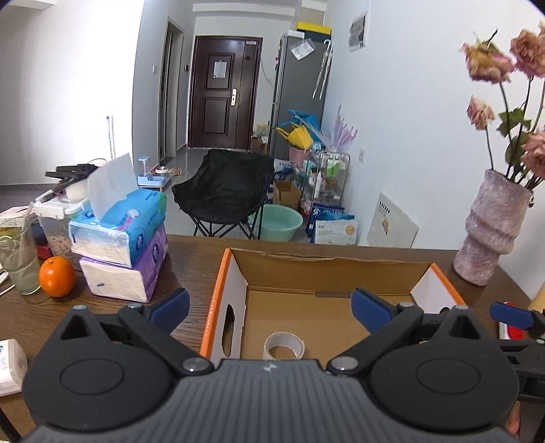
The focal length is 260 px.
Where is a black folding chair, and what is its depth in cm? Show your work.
Position in the image: (225, 187)
Endpoints: (171, 188), (266, 197)
Span in the image = √((266 − 171)² + (197 − 188)²) = 95 px
True span ≈ 55.2 cm
Depth = focal length × true span ÷ span in the image = 260 × 55.2 ÷ 95 = 151.1 cm
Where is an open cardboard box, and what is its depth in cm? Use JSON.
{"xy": [327, 264], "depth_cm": 35.1}
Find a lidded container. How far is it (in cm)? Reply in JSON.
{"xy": [56, 218], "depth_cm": 27.3}
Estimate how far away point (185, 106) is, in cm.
380.2
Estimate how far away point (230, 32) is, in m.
3.351
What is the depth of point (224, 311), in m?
0.257
